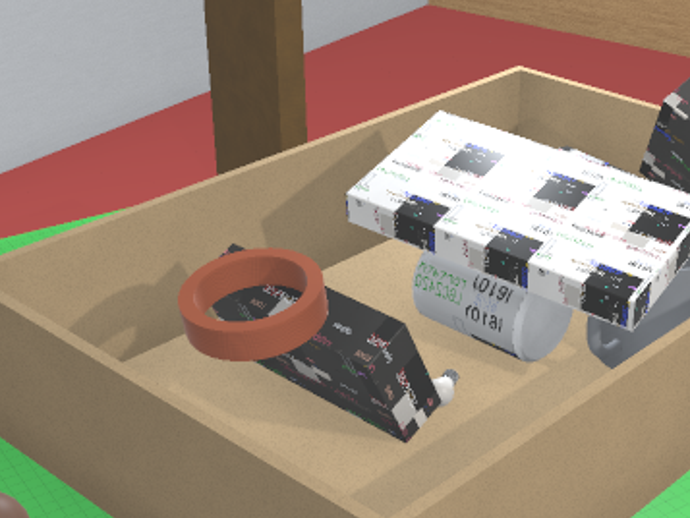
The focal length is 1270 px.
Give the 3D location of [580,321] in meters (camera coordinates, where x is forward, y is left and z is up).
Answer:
(1.025, -0.191, -0.051)

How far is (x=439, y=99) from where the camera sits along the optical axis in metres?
1.155

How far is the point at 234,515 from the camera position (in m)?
0.709

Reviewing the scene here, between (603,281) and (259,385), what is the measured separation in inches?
10.56

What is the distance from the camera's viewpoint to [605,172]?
953mm

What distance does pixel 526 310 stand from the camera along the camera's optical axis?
3.052 ft

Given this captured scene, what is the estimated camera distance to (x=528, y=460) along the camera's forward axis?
0.684 meters

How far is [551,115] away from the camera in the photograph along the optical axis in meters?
1.217

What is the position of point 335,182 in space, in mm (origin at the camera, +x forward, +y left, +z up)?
(1091, 8, 65)

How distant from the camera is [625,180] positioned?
94.3cm

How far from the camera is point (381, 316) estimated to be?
0.846m

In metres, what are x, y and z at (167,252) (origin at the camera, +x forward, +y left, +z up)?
(0.983, 0.134, 0.005)

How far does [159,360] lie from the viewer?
98.7 centimetres

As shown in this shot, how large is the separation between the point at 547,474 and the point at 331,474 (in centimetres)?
19.1

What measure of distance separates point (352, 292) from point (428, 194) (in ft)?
0.524
